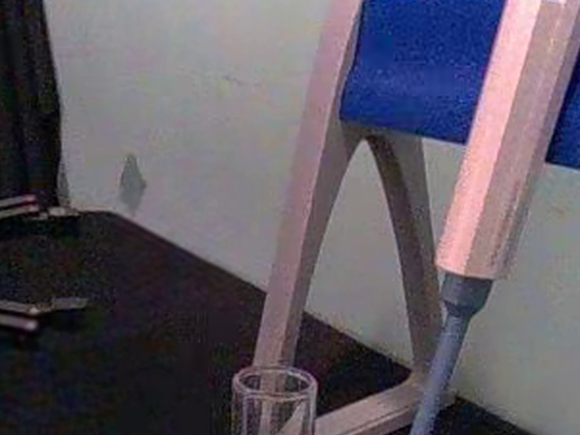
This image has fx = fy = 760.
Estimate depth: the surface at (16, 114). Round it. Tell me briefly. Along the camera's viewing axis, the surface at (16, 114) is 0.98 m out.
Tell me how far into the scene the surface at (74, 35) sits, measured from the camera. Round it. Tell me briefly. Seen from the camera, the surface at (74, 35) lies at a depth of 0.91 m.
Camera distance of the surface at (421, 68)? Round it. Tell me briefly. In camera coordinates, the surface at (421, 68) has a depth of 0.35 m.
Could you estimate how much farther the surface at (157, 206) is from the camera than the surface at (521, 176)? Round it. Tell me briefly. In this image, the surface at (157, 206) is behind the surface at (521, 176) by roughly 0.56 m.
What distance is the surface at (386, 27) from the camera at? Round it. Tell me briefly. Along the camera's viewing axis, the surface at (386, 27) is 0.37 m out.
